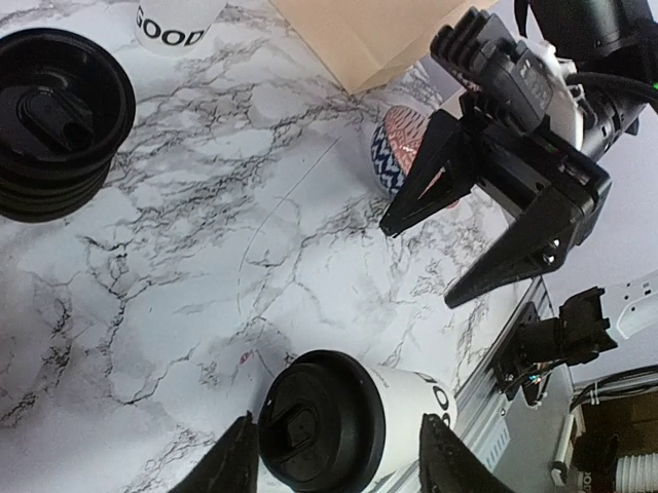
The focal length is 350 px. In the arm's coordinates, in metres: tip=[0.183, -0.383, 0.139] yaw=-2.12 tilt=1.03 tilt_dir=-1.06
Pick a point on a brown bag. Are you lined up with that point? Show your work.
Brown bag: pixel (366, 40)
Going straight down, the gripper lands at: (208, 410)
Gap right in the picture ≈ 0.093 m
Gap up in the picture ≈ 0.358 m
Picture right, in the arm's axes = (cos(yaw), sin(yaw)) = (cos(-2.12), sin(-2.12)) = (-0.522, -0.853)
Picture up, in the arm's axes = (-sin(yaw), cos(yaw)) = (0.853, -0.522)
Move = gap right × picture right + gap up × picture up = 0.093 × (-0.522, -0.853) + 0.358 × (0.853, -0.522) = (0.257, -0.266) m
New position = tip + move = (0.183, -0.383) + (0.257, -0.266) = (0.440, -0.649) m
Distance to move = √(0.257² + (-0.266)²) = 0.370 m
Lined up (within 0.02 m)? 0.370 ≥ 0.02, so no
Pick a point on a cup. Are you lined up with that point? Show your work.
Cup: pixel (170, 26)
Going straight down, the gripper lands at: (208, 410)
Gap right in the picture ≈ -0.091 m
Gap up in the picture ≈ 0.261 m
Picture right, in the arm's axes = (cos(yaw), sin(yaw)) = (cos(-2.12), sin(-2.12)) = (-0.522, -0.853)
Picture up, in the arm's axes = (-sin(yaw), cos(yaw)) = (0.853, -0.522)
Move = gap right × picture right + gap up × picture up = -0.091 × (-0.522, -0.853) + 0.261 × (0.853, -0.522) = (0.270, -0.059) m
New position = tip + move = (0.183, -0.383) + (0.270, -0.059) = (0.453, -0.442) m
Distance to move = √(0.270² + (-0.059)²) = 0.276 m
Lined up (within 0.02 m)? 0.276 ≥ 0.02, so no
